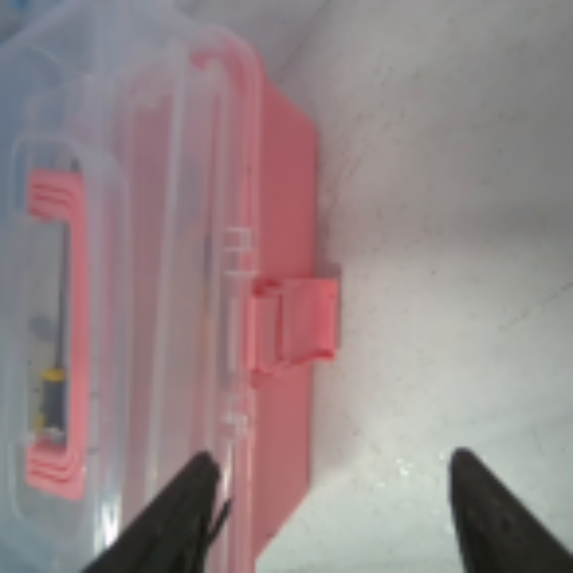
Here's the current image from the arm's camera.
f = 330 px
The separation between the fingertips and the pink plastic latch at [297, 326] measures 9.3 centimeters.
